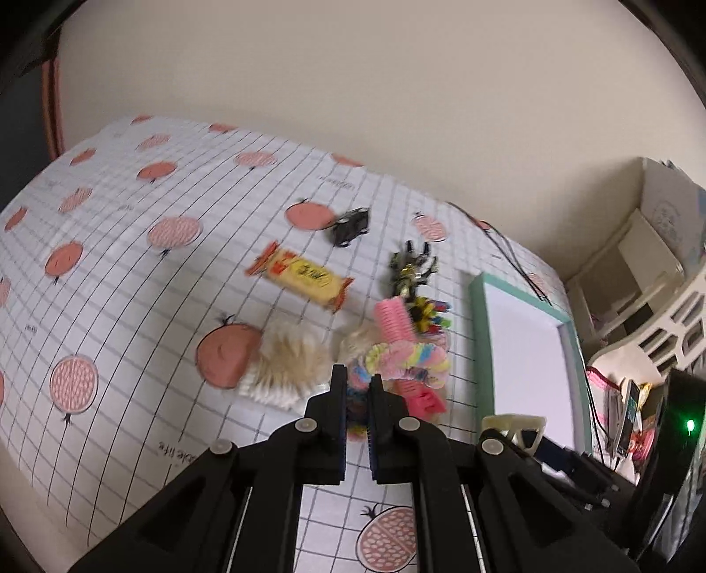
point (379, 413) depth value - 8.6 centimetres.
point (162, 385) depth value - 18.4 centimetres.
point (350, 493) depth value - 18.5 centimetres.
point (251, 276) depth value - 28.2 centimetres.
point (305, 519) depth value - 16.1 centimetres.
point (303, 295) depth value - 28.9 centimetres.
